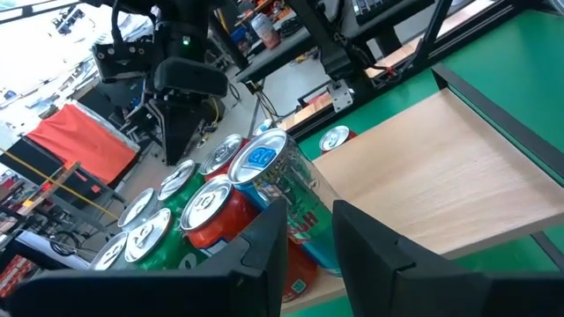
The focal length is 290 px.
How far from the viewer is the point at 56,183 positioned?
341.3cm

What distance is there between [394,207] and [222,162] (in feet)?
0.538

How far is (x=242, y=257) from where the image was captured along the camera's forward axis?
62 mm

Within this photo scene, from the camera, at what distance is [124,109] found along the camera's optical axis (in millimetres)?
4084

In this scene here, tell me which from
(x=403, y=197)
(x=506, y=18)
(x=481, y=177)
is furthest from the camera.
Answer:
(x=506, y=18)

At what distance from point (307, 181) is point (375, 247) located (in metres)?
0.132

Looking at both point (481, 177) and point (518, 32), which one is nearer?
point (481, 177)

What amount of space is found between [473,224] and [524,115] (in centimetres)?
32.1

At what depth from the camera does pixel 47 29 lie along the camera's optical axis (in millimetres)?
4063

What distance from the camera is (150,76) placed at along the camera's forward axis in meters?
0.297

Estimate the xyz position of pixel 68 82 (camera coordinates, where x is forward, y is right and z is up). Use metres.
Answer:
(4.370, -3.350, 1.224)

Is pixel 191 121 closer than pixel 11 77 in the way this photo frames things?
Yes

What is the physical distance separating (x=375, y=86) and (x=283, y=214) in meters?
0.684

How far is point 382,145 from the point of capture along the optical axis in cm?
33.5

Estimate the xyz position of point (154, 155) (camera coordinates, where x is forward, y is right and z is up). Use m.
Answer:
(4.984, -2.276, 0.102)

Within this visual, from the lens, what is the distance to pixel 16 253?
261.1cm

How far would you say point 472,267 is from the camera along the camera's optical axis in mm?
328

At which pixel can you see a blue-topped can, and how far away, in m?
(263, 158), 0.190 m
